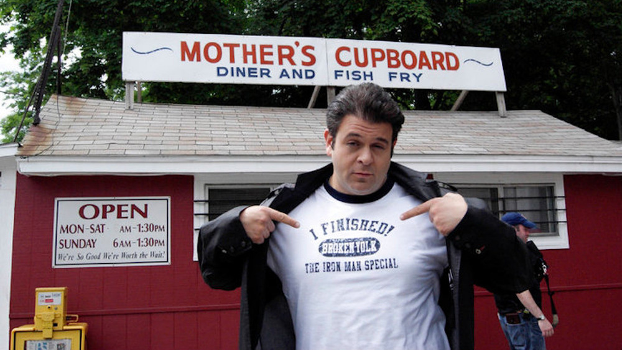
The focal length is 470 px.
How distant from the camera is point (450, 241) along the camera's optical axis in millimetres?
1771

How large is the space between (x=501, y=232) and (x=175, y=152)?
435 cm

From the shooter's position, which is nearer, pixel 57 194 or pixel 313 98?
pixel 57 194

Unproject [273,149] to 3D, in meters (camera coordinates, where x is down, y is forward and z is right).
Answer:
(-0.31, 5.80, -0.45)

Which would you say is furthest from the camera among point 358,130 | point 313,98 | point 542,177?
point 313,98

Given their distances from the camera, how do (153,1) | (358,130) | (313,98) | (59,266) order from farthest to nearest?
1. (153,1)
2. (313,98)
3. (59,266)
4. (358,130)

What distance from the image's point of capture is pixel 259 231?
179cm

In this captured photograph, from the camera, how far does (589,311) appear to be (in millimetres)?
6688

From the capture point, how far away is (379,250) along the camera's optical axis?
5.99ft

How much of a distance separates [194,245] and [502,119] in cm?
596

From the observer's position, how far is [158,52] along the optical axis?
746cm

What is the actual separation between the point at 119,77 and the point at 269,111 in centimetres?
700

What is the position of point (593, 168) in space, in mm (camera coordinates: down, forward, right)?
(-88, 6418, 3822)

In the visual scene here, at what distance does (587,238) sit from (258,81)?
215 inches

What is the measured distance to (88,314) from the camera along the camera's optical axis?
5465 mm

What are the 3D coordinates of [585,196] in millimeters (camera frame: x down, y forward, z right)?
(309, 6844, 3959)

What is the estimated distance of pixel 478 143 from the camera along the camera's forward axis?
6.78m

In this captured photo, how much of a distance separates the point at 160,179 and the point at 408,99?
1124cm

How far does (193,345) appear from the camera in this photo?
5.68 meters

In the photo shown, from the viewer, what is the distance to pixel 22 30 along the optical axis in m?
13.1

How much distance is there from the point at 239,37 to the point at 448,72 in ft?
12.2

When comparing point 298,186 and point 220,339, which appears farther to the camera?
point 220,339

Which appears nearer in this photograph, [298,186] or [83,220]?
[298,186]
